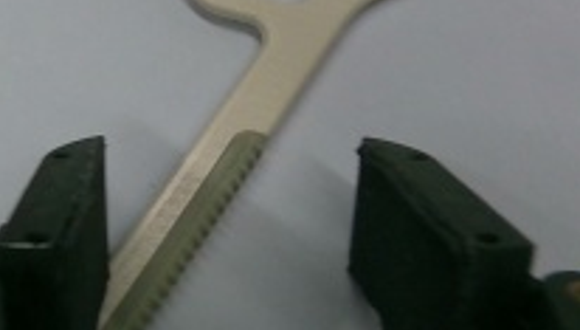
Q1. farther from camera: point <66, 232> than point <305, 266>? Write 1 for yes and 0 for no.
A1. 0

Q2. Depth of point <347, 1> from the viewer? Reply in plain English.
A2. In camera coordinates, point <347, 1> has a depth of 5.1 inches.

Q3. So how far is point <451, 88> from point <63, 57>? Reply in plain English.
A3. The distance separating point <451, 88> and point <63, 57> is roughly 3.0 inches.

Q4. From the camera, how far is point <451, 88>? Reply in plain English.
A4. From where the picture was taken, point <451, 88> is about 4.9 inches away.

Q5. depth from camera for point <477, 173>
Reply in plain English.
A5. From the viewpoint of this photo, point <477, 173> is 4.7 inches away.

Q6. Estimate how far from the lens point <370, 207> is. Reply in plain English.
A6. Seen from the camera, point <370, 207> lies at a depth of 3.4 inches.

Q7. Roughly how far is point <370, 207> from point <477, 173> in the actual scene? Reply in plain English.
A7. The direct distance between point <370, 207> and point <477, 173> works out to 1.6 inches.

